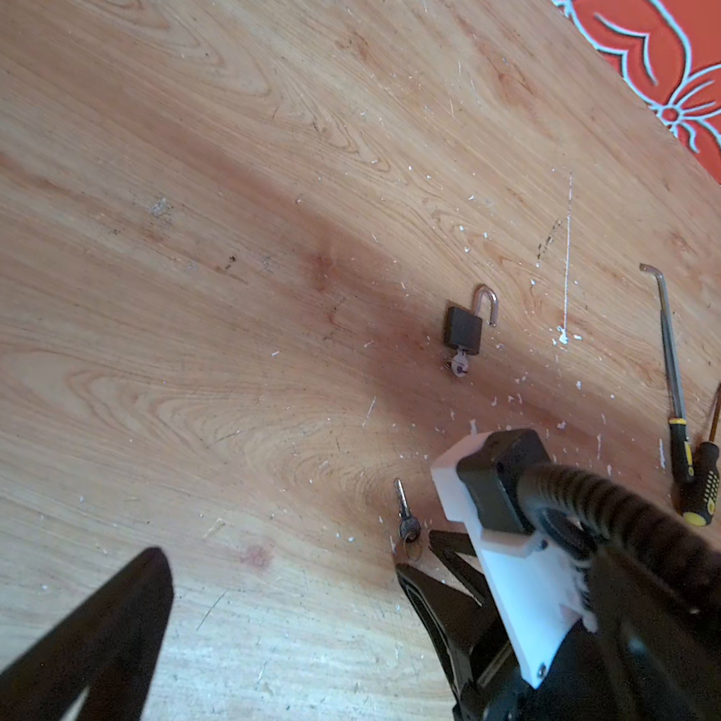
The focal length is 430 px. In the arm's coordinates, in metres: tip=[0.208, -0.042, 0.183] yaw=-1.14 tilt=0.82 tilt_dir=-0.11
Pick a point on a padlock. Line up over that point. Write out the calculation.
Padlock: pixel (462, 329)
Going straight down, the gripper lands at: (223, 483)
Error right in the picture ≈ 0.170 m
Error up in the picture ≈ 0.097 m
Picture right, in the arm's axes = (cos(yaw), sin(yaw)) = (cos(-1.14), sin(-1.14)) = (0.418, -0.909)
Picture up, in the arm's axes = (-sin(yaw), cos(yaw)) = (0.909, 0.418)
Move = error right × picture right + error up × picture up = 0.170 × (0.418, -0.909) + 0.097 × (0.909, 0.418) = (0.159, -0.114) m
Goal = tip + move = (0.208, -0.042) + (0.159, -0.114) = (0.367, -0.156) m
Distance to move = √(0.159² + (-0.114)²) = 0.196 m
Lined up already (within 0.02 m)? 0.196 ≥ 0.02, so no
